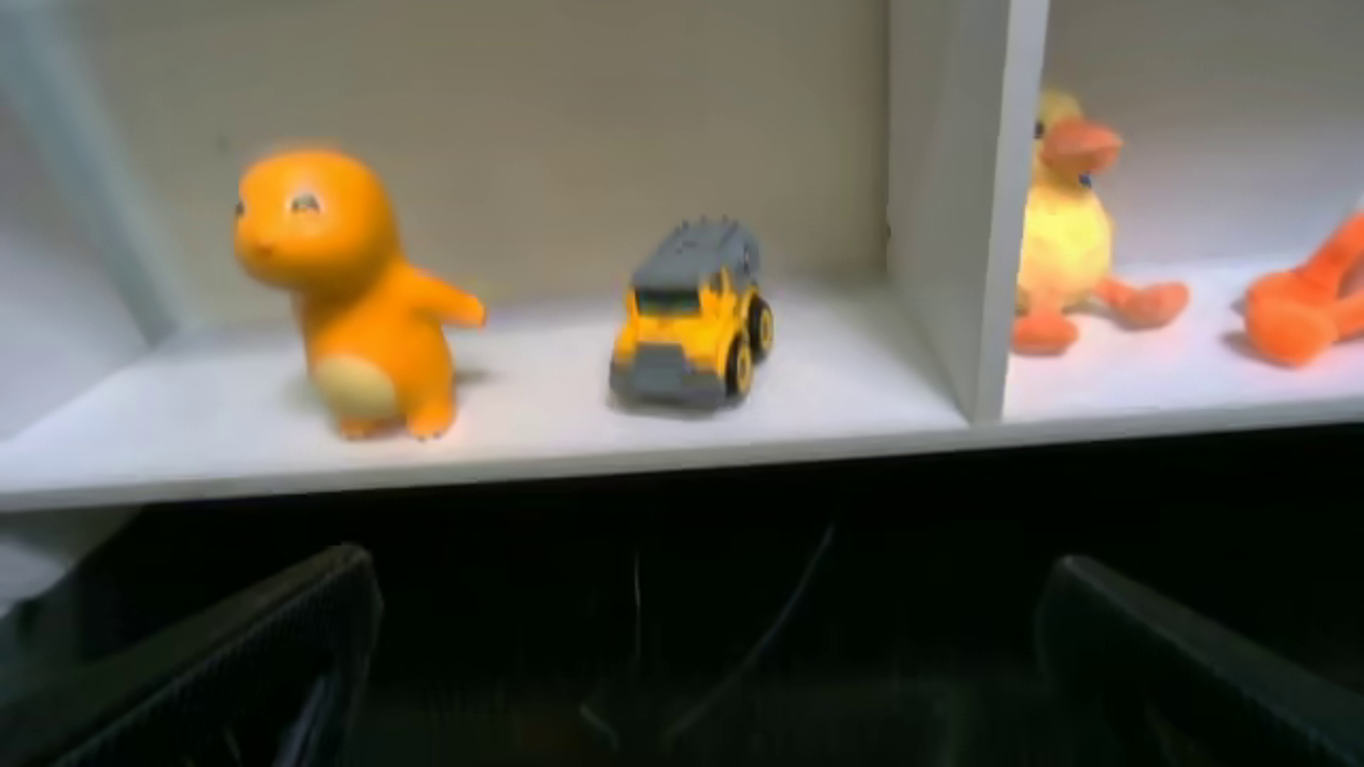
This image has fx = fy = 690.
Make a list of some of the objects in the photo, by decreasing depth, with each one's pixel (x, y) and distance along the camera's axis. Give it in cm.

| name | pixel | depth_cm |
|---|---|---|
| yellow duck plush | [1066, 243] | 33.6 |
| yellow toy truck | [697, 327] | 30.7 |
| orange dinosaur toy | [1294, 316] | 29.3 |
| orange dinosaur toy | [318, 226] | 28.0 |

